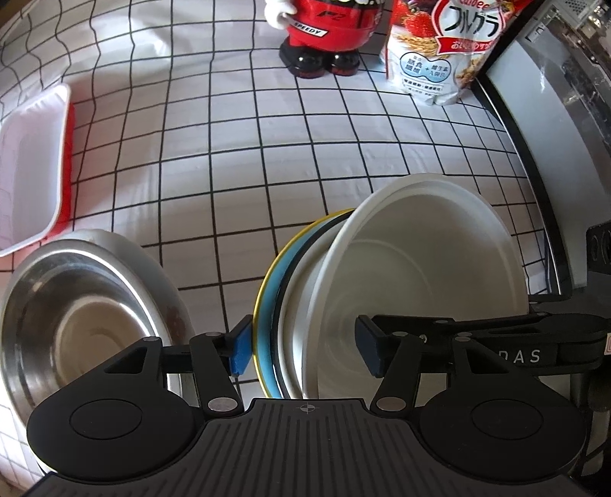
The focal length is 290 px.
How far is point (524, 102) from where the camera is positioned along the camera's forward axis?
0.848 feet

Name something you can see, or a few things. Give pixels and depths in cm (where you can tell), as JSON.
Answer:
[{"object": "grey appliance", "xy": [553, 133]}, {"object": "white bowl", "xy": [420, 267], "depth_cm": 16.6}, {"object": "cereal bag", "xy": [443, 50], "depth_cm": 21.6}, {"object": "grid-patterned tablecloth", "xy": [228, 152], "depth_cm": 24.4}, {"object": "steel bowl", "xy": [72, 317], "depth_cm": 17.5}]

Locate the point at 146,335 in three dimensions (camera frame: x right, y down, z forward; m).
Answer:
(-0.124, 0.064, 0.191)

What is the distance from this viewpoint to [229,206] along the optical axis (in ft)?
0.76

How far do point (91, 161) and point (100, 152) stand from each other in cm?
1.3

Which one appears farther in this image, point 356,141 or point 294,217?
point 356,141

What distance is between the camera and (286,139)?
257 millimetres

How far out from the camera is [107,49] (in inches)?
7.77

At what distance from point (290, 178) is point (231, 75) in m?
0.15

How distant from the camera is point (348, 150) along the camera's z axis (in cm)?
26.5

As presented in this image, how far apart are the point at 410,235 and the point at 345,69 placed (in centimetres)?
24.2

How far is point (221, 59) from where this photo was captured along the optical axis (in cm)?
26.4

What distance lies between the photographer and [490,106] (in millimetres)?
315

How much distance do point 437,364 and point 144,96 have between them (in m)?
0.35

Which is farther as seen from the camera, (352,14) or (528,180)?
(528,180)

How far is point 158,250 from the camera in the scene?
21.4 cm

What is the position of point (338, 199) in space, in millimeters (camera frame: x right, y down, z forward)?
(29, -47, 251)

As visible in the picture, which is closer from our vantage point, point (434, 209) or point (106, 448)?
point (106, 448)
